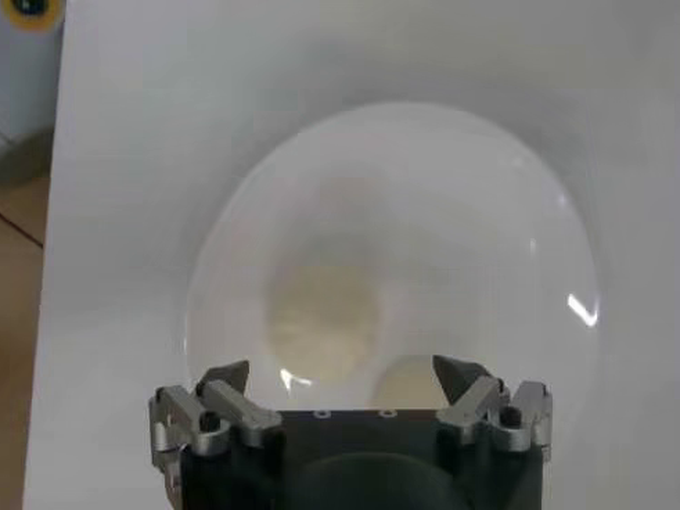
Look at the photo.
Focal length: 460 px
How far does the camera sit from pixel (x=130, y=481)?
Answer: around 29.6 cm
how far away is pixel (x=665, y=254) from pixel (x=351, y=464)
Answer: around 39.3 cm
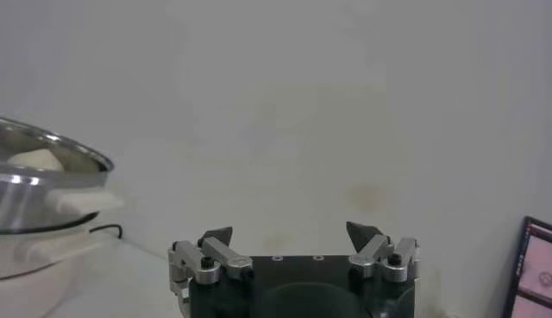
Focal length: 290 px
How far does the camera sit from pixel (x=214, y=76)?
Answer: around 66.2 cm
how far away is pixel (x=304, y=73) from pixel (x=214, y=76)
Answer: around 21.1 cm
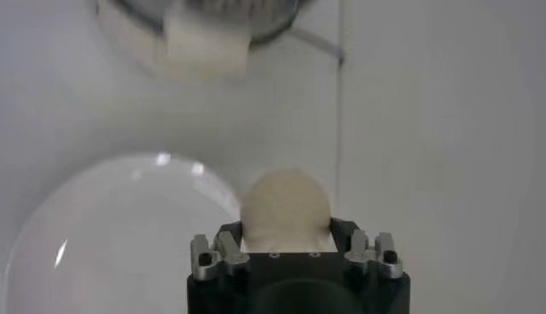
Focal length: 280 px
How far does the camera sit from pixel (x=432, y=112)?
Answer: around 69.6 cm
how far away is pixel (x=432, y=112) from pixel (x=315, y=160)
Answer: around 36.6 cm
